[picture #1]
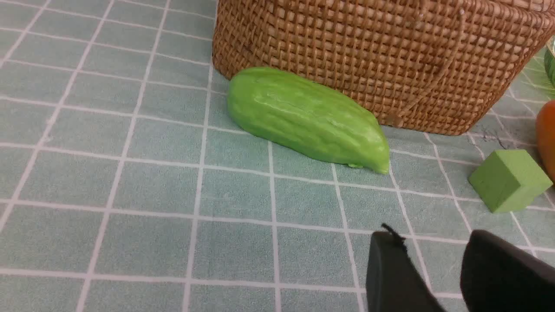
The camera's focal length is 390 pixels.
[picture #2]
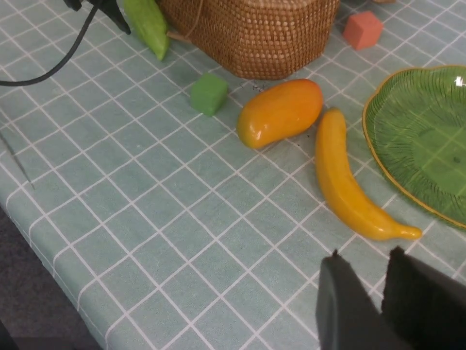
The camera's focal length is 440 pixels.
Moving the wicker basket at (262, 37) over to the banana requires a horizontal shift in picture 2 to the right.
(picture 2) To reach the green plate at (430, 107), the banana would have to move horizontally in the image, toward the right.
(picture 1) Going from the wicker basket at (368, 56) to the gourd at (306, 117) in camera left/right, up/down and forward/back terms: 4.5 cm to the left, 4.3 cm down and 0.4 cm back.
